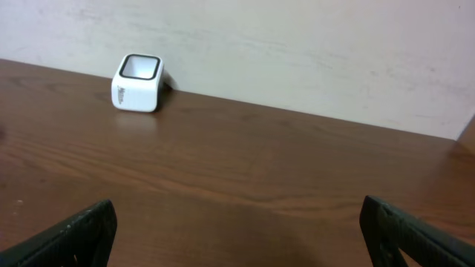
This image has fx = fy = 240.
Q1. how far sideways is the white barcode scanner seen at 137,81 from the tool tip
Use inches.
A1. 7.4 to the left

Q2. How far must the end effector move forward until its tips are level with the white barcode scanner seen at 137,81? Use inches.
A2. 15.1

